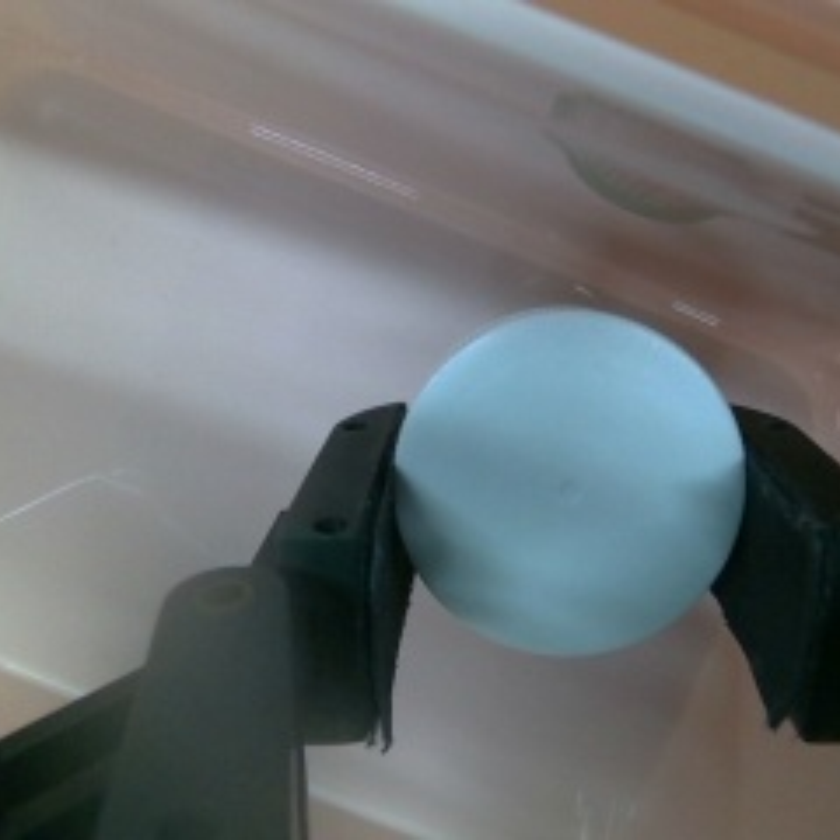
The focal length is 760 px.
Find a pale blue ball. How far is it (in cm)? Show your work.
Position in the image: (568, 481)
Opposite edges: (447, 361), (692, 606)
Span in the image = sqrt((692 - 447)^2 + (606 - 361)^2) = 346 px
Actual span ≈ 4.0 cm
Distance = focal length * actual span / span in the image = 760 * 4.0 / 346 = 8.8 cm
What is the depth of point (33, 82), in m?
0.168
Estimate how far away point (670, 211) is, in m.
0.158
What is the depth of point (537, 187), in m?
0.163
